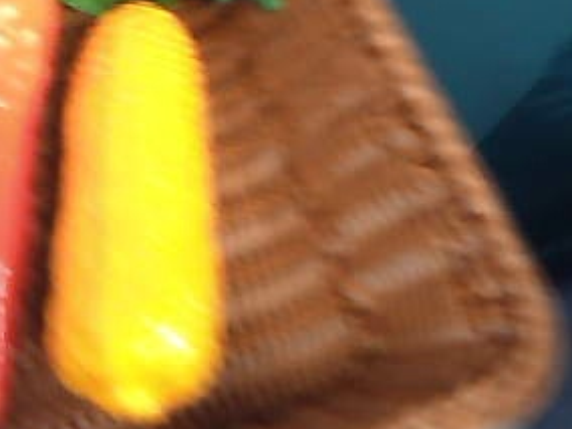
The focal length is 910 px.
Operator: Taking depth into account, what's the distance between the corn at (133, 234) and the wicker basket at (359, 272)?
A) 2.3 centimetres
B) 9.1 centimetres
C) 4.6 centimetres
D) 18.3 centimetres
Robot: B
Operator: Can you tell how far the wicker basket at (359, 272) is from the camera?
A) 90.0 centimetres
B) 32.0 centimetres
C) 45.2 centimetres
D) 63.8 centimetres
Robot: B
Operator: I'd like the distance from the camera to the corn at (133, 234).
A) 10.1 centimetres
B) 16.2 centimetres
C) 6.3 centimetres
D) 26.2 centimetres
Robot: D
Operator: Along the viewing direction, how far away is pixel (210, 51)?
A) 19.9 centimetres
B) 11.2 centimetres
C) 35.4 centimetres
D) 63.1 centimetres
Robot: C
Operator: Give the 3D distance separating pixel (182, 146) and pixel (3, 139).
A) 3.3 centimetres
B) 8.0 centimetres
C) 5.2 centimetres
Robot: C
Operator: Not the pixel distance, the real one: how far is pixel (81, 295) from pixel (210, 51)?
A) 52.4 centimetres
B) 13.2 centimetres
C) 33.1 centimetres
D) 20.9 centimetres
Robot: B
